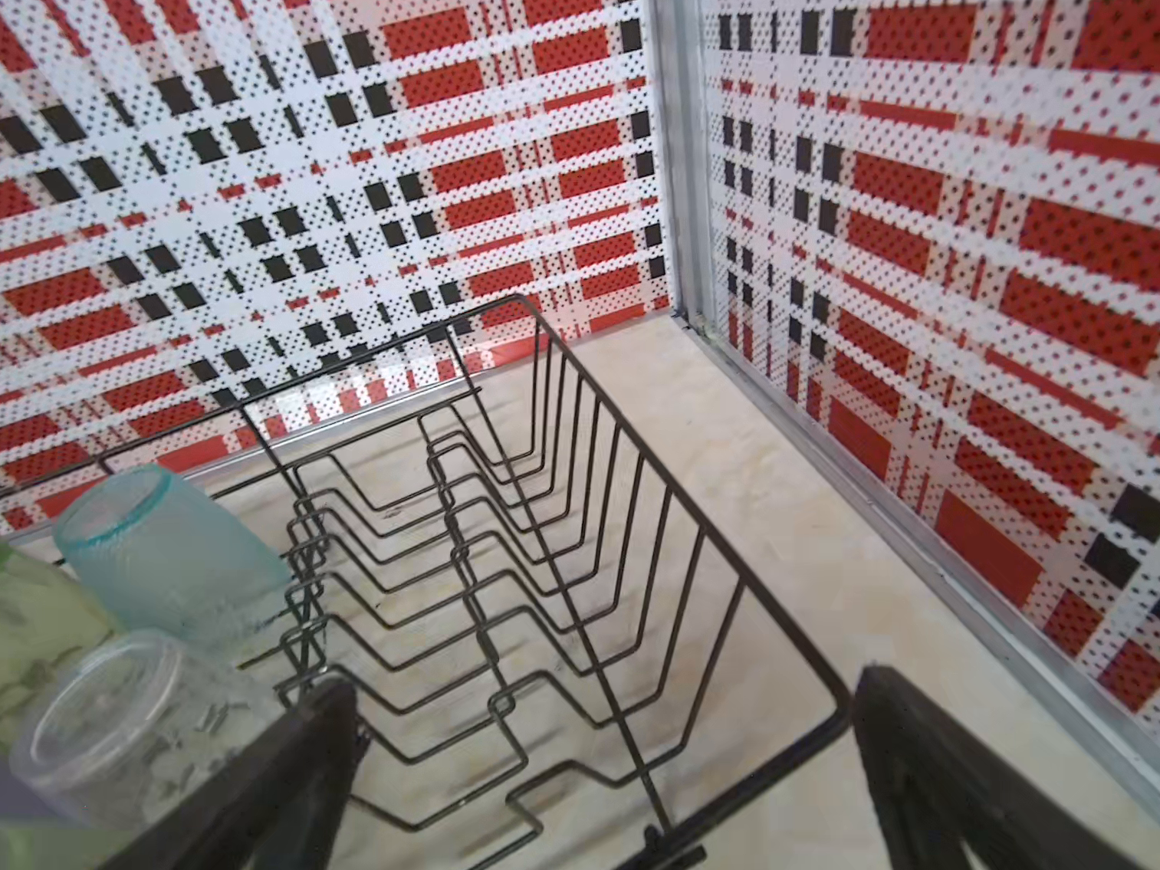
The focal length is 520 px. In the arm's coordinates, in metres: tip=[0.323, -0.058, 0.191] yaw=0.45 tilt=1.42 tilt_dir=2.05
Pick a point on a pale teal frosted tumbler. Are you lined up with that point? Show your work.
Pale teal frosted tumbler: pixel (165, 557)
Going straight down, the gripper lands at: (647, 845)
Gap right in the image ~ -0.239 m
Gap up in the image ~ 0.132 m
Image right, in the arm's axes = (cos(yaw), sin(yaw)) = (cos(0.45), sin(0.45)) = (0.900, 0.435)
Image up, in the arm's axes = (-sin(yaw), cos(yaw)) = (-0.435, 0.900)
Move = gap right * image right + gap up * image up = -0.239 * (0.900, 0.435) + 0.132 * (-0.435, 0.900) = (-0.273, 0.015) m
Target = tip + move = (0.323, -0.058) + (-0.273, 0.015) = (0.050, -0.043) m
Distance to move = sqrt((-0.273)**2 + 0.015**2) = 0.273 m
Lined up (within 0.02 m)? 0.273 >= 0.02, so no
